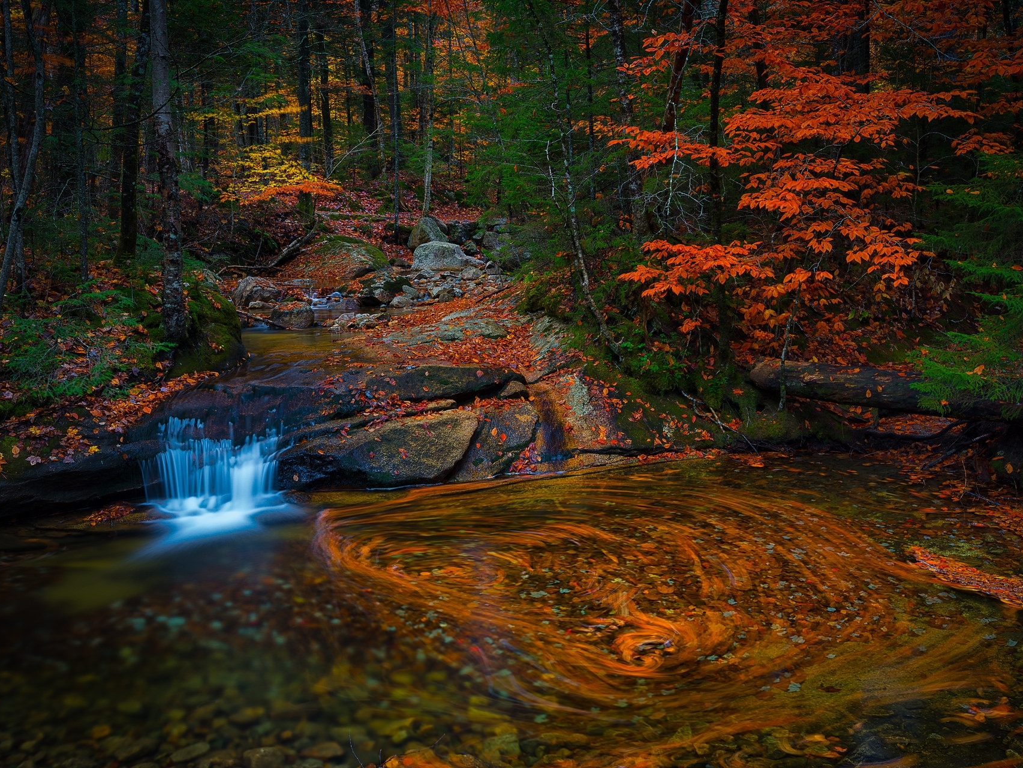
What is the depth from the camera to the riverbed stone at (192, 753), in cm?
353.5
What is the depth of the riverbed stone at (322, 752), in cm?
353.7
